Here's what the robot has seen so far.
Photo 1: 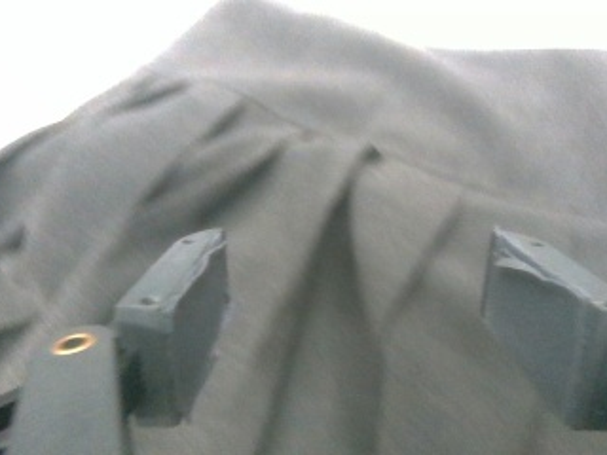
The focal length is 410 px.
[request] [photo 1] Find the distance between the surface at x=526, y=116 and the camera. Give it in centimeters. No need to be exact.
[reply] 27
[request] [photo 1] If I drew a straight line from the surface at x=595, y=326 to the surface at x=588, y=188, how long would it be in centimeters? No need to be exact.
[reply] 22
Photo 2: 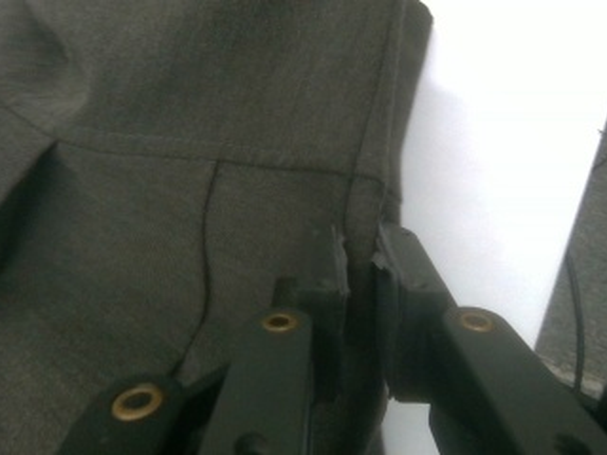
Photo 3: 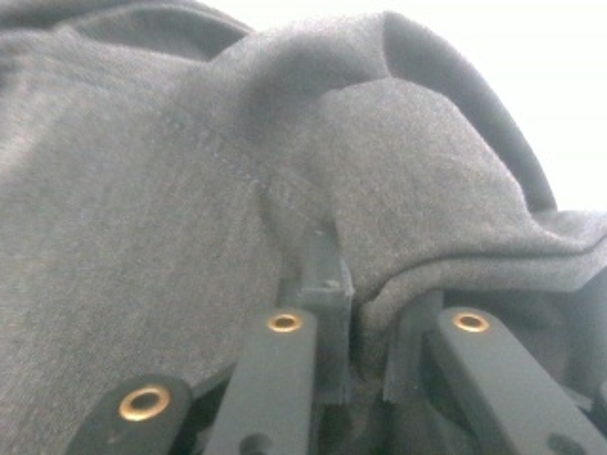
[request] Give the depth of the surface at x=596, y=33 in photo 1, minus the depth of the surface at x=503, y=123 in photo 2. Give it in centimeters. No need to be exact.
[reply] 8
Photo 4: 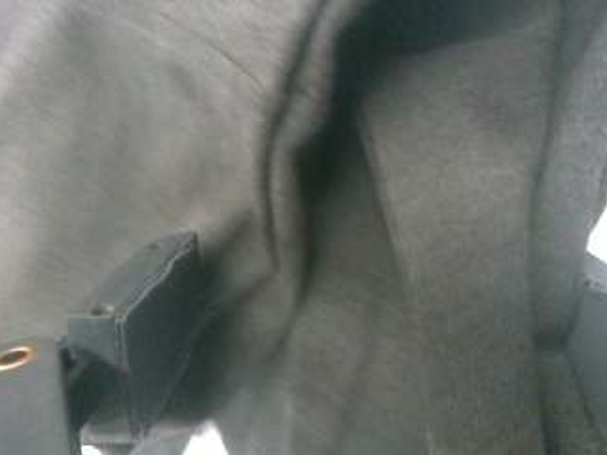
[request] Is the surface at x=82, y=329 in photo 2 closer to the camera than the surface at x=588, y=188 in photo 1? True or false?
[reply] true
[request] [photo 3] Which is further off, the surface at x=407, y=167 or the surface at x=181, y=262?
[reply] surface at x=181, y=262
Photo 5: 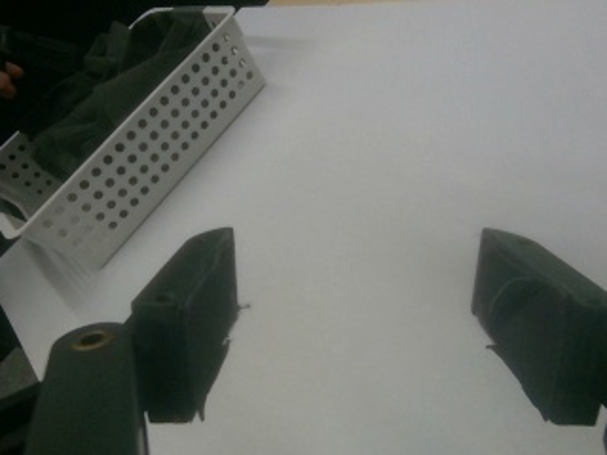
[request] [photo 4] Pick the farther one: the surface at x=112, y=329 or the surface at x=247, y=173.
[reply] surface at x=247, y=173
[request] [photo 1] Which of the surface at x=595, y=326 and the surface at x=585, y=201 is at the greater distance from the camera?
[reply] surface at x=585, y=201
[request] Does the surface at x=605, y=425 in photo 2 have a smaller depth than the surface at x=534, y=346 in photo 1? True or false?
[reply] true
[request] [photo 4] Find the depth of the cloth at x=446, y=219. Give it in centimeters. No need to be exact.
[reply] 8
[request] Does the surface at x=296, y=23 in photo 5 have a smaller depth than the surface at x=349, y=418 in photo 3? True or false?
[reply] false
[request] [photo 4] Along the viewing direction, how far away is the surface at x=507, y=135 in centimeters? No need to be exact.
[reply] 8
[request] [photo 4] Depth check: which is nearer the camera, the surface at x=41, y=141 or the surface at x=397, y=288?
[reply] surface at x=397, y=288
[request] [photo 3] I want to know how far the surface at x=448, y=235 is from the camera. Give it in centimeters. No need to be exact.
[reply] 8
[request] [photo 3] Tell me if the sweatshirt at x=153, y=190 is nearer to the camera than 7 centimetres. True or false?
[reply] false
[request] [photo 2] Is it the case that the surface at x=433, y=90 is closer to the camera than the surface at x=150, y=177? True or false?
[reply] false
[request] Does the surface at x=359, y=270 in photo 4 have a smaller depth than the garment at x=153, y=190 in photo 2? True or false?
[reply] true
